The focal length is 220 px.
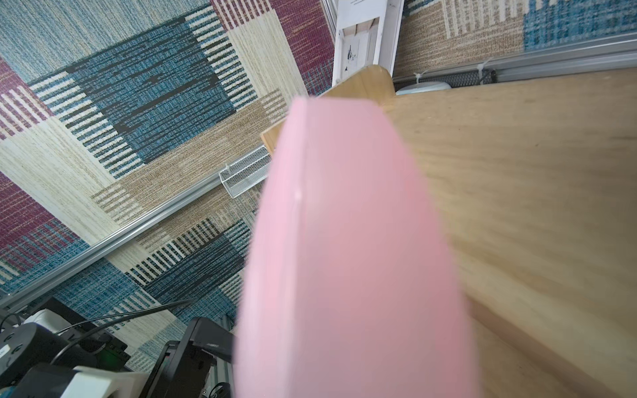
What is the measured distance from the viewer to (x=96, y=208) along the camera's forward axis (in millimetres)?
531

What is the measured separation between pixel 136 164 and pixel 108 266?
0.265 m

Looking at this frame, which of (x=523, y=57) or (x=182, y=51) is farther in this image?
(x=182, y=51)

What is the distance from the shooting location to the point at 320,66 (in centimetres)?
66.5

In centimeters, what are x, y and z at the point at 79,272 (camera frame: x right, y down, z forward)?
(-58.3, 17.5, 55.2)

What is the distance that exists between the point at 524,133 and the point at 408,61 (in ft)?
1.500

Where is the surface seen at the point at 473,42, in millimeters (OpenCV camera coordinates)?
(288, -261, 404)

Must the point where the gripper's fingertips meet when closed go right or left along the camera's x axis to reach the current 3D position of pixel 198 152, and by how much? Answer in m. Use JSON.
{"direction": "left", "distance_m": 0.308}

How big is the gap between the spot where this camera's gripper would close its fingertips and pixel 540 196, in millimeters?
126

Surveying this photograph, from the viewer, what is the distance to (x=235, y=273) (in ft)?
2.421

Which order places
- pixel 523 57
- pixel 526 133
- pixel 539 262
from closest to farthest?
pixel 539 262
pixel 526 133
pixel 523 57

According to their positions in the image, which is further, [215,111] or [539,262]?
[215,111]

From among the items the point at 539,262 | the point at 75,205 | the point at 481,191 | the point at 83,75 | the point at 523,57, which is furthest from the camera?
the point at 75,205

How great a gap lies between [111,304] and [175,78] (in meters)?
0.579

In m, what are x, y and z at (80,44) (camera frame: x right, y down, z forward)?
(-0.470, -0.285, 0.446)

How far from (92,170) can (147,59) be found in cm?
26.5

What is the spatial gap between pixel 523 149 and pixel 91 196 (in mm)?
755

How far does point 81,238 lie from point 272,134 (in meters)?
0.600

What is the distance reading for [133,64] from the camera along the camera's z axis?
488mm

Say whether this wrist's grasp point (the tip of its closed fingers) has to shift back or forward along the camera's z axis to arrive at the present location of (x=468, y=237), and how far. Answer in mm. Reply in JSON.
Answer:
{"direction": "forward", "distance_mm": 18}

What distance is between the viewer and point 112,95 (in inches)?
19.20

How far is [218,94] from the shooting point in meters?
0.574

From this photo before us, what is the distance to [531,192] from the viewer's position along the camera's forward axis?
117 millimetres

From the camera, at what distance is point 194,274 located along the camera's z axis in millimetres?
680

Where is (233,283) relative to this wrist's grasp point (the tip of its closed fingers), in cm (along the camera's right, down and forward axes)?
(-27.2, 21.8, 64.8)

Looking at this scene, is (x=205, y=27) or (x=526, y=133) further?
(x=205, y=27)

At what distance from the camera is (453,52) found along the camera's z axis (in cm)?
43.8
